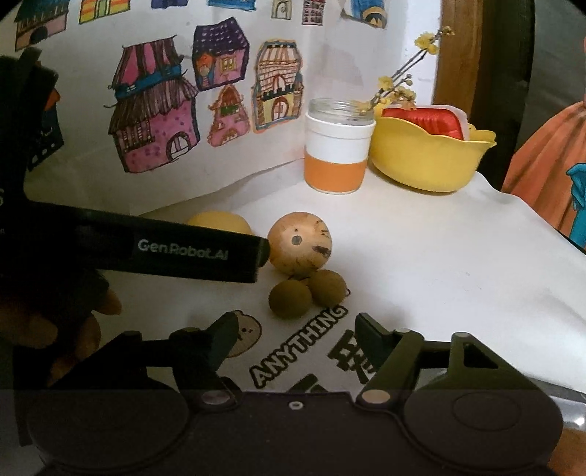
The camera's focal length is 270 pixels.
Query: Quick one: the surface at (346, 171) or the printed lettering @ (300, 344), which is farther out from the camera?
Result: the surface at (346, 171)
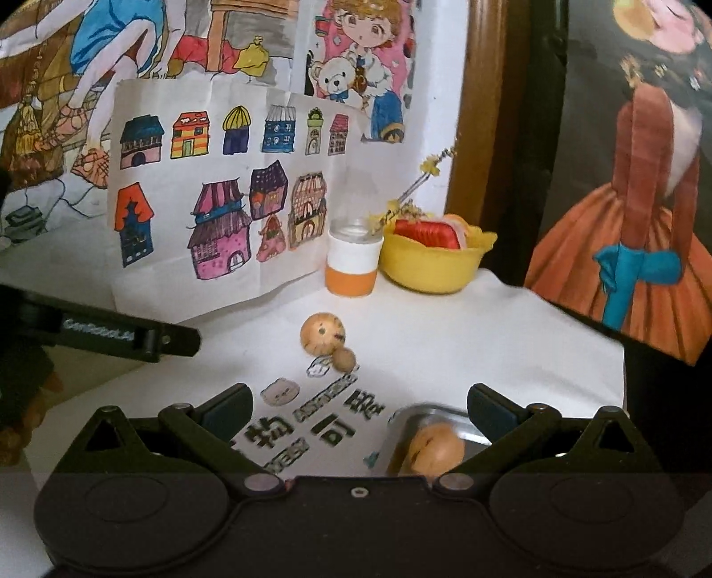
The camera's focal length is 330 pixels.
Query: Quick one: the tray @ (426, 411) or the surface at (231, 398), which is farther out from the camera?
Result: the tray @ (426, 411)
